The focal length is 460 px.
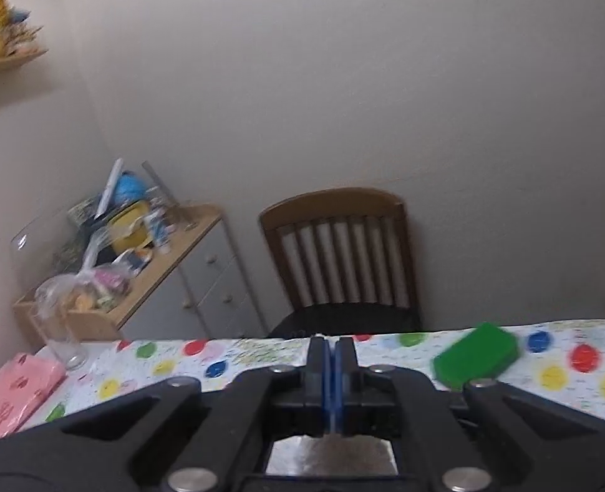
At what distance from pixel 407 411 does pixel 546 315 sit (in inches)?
56.85

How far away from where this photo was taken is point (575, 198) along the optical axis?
3.686 ft

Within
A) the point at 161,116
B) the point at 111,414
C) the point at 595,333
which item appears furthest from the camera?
the point at 161,116

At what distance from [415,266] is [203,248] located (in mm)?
618

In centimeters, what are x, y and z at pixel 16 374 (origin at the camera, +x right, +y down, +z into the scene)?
(-62.0, 27.7, 83.7)

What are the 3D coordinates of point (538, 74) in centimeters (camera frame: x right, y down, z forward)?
(59.4, -43.6, 101.1)

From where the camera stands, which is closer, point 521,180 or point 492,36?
point 492,36

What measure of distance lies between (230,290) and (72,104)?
76.9 centimetres

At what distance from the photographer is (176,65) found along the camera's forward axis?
124.9 centimetres

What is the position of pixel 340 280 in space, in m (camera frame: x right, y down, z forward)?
(0.111, 0.101, 1.377)

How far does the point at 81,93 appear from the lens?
1.320 metres

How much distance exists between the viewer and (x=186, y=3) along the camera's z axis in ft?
3.798

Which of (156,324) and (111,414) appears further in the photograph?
(156,324)

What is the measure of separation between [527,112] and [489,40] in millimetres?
212

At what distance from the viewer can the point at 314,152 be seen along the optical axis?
1269mm

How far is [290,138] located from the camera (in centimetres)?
126.6

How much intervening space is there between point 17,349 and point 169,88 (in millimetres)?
841

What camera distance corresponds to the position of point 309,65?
116.3 cm

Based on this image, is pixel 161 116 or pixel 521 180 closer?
pixel 521 180

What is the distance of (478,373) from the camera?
514 millimetres

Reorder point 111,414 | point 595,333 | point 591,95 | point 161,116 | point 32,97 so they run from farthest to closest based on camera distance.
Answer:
point 161,116, point 32,97, point 591,95, point 595,333, point 111,414

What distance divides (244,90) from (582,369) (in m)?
1.079

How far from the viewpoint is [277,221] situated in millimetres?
1338
